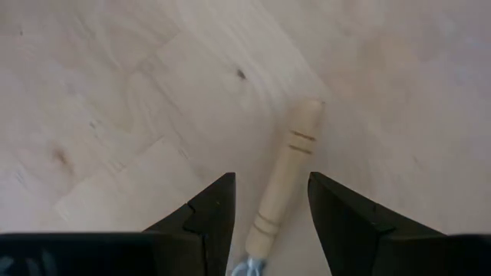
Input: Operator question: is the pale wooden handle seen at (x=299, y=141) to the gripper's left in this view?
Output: Nope.
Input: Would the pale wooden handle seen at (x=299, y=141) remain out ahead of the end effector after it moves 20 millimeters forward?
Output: Yep.
